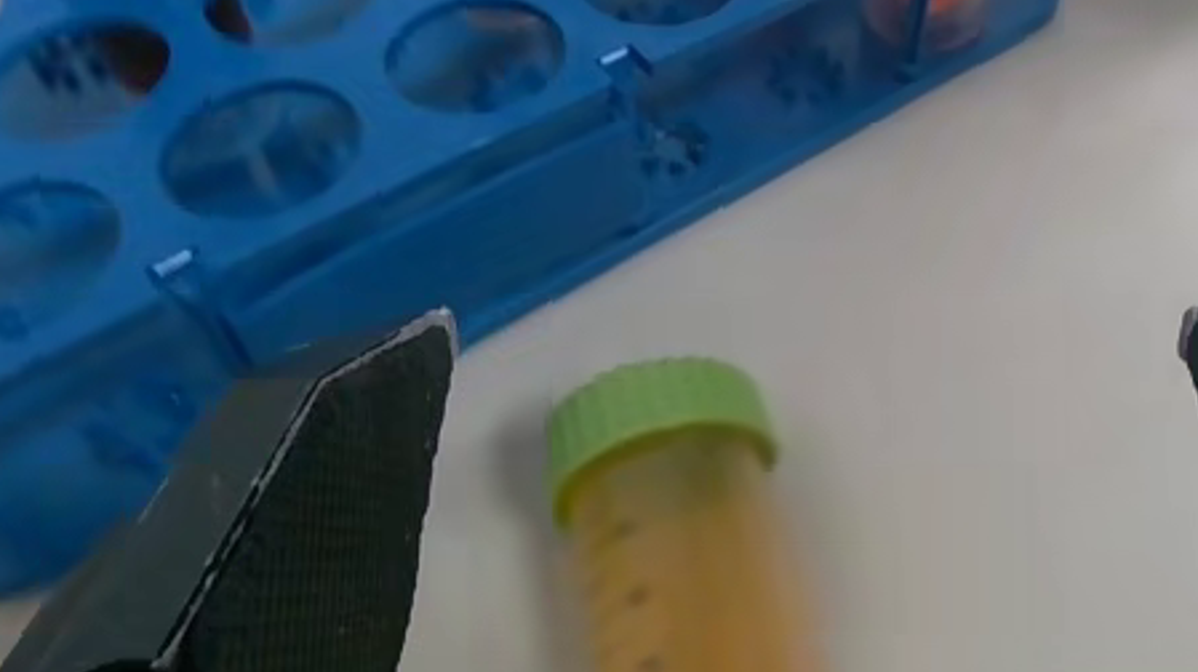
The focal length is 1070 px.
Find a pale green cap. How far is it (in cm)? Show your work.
Pixel: (636, 404)
Opposite edges: (548, 458), (759, 398)
Apparent size = sqrt((759 - 548)**2 + (458 - 398)**2) = 219 px
Real size ~ 3.1 cm
Depth = focal length * real size / apparent size = 1070 * 3.1 / 219 = 15.1 cm
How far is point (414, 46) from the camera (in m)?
0.178
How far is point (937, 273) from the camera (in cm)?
19.7
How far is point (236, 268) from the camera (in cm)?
14.4
